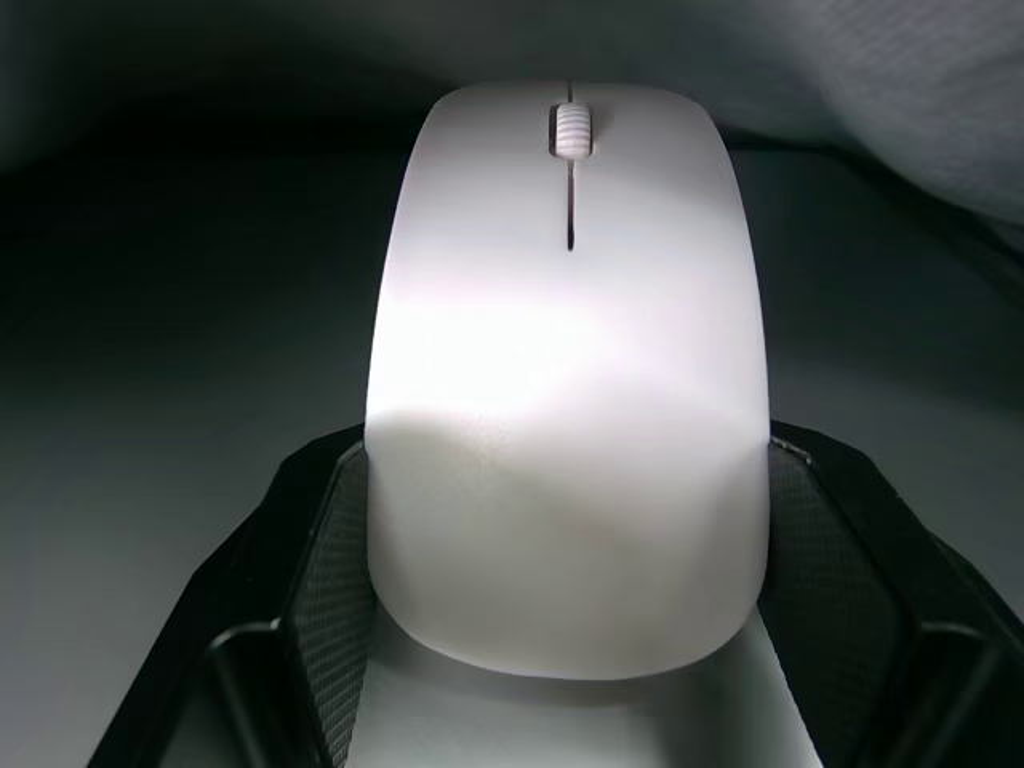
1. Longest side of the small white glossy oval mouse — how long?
around 87 mm
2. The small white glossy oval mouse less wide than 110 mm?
yes
